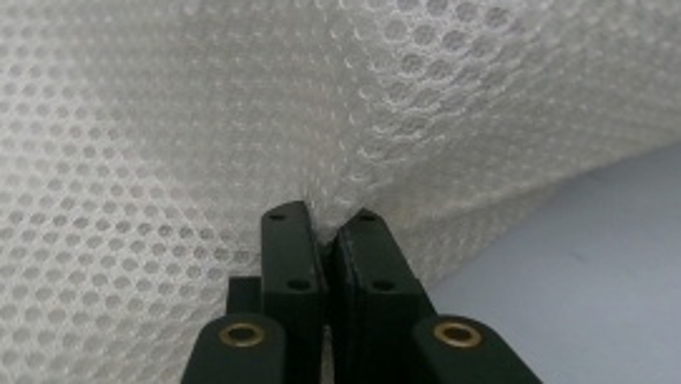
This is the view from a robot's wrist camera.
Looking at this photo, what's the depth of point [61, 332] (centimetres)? 10.4 centimetres
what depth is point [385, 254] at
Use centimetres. 8.6 centimetres
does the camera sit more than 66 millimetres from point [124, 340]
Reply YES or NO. YES
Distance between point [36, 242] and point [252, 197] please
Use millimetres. 53 millimetres
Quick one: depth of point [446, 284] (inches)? 4.9 inches
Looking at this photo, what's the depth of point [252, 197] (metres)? 0.124 metres
